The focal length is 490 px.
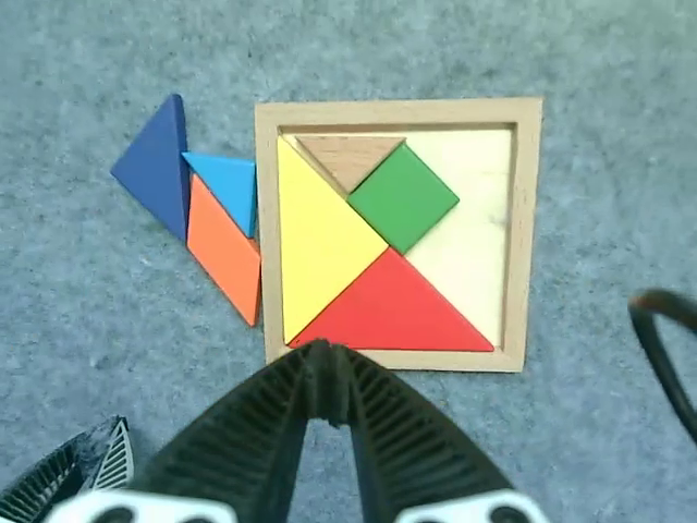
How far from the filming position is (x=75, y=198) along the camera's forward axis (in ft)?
0.78

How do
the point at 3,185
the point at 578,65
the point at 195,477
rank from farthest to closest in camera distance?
1. the point at 3,185
2. the point at 578,65
3. the point at 195,477

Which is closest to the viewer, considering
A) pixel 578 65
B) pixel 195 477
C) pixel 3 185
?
pixel 195 477

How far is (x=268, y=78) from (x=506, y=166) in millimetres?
111

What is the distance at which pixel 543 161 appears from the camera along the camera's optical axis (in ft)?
0.70

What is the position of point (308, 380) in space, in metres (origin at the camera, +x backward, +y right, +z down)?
(-0.112, -0.012, 0.027)

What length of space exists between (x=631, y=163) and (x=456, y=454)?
0.17m

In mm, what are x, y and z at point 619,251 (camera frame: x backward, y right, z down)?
(-218, 114, -5)

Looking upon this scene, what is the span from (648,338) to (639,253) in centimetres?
4.0

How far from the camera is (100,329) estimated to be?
0.25 m

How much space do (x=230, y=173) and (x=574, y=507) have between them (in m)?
0.23

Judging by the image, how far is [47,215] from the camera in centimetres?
24.0

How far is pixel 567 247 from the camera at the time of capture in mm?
220

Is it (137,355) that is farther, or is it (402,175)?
(137,355)

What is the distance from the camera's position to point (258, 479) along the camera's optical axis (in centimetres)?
8.2

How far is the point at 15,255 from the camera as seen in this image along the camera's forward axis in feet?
0.81

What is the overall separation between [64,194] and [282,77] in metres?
0.12

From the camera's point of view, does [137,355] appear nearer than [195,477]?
No

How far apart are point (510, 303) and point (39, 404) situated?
0.813ft

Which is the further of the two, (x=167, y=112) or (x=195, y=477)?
(x=167, y=112)

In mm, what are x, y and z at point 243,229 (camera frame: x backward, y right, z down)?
(-223, -54, -15)

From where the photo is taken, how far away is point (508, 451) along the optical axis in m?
0.24

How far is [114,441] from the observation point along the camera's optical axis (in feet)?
0.76
